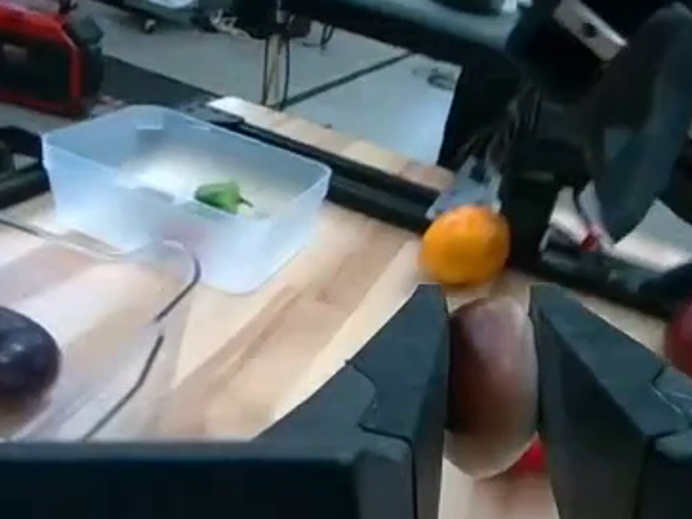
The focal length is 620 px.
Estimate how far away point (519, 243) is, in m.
0.568
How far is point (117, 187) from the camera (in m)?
0.438
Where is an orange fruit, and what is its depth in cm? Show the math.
Location: (468, 237)
Edge pixels: (465, 207), (465, 285)
Size in the image = 285 − 207 = 78 px
Actual size ≈ 6.5 cm
Distance from the camera = focal length × actual size ÷ size in the image = 620 × 6.5 ÷ 78 = 51.7 cm
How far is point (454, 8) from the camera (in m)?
0.976
